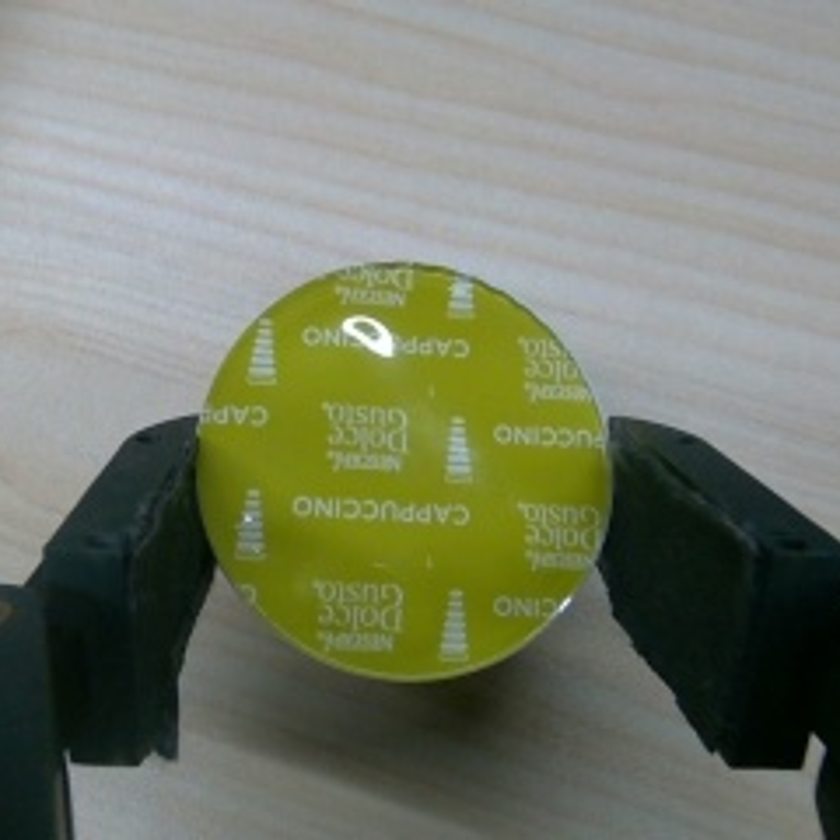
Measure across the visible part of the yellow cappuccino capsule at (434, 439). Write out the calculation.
Real size ≈ 4.5 cm
Endpoints: (262, 612), (544, 330)
Size in the image = √((544 - 262)² + (612 - 330)²) = 399 px
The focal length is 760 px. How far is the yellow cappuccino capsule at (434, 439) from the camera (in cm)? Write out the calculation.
Distance = focal length · real size / size in the image = 760 · 4.5 / 399 = 8.6 cm
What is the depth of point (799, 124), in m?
0.157
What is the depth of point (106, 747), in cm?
6.9
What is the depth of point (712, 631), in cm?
7.2
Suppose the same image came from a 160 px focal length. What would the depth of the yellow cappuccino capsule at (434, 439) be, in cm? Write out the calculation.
Distance = focal length · real size / size in the image = 160 · 4.5 / 399 = 1.8 cm
